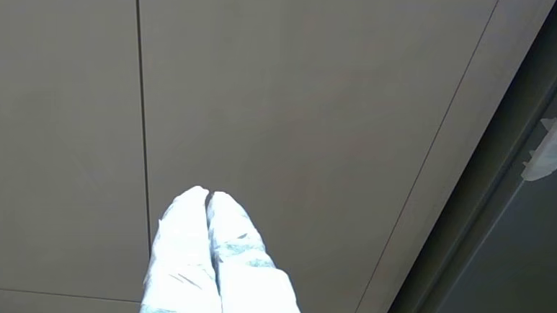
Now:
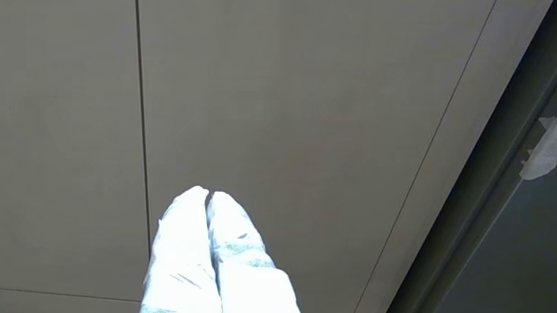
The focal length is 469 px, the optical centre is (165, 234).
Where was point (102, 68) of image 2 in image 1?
[103, 68]
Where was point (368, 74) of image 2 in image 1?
[369, 75]
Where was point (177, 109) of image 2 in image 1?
[178, 110]
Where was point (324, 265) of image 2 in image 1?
[325, 265]
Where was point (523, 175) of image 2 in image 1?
[525, 176]
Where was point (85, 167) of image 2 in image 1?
[85, 168]
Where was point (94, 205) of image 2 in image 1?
[95, 205]
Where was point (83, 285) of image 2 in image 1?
[83, 285]
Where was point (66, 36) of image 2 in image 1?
[67, 36]
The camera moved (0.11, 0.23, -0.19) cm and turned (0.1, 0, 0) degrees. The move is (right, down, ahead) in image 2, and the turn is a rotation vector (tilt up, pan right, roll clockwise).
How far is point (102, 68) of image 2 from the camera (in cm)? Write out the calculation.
Match in image 1: (103, 68)
Lens distortion: small
Corrected for the turn = (103, 68) rotated by (-0.1, 0, 0) degrees = (103, 69)
Parallax in x = 103 − 102 = 1 px, too small to triangulate
Depth by eye ≈ 72.9 cm
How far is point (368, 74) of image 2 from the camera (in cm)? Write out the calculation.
Match in image 1: (369, 75)
Lens distortion: small
Corrected for the turn = (369, 75) rotated by (-0.1, 0, 0) degrees = (369, 76)
Parallax in y = 76 − 74 = 2 px, too small to triangulate
Depth by eye ≈ 67.9 cm
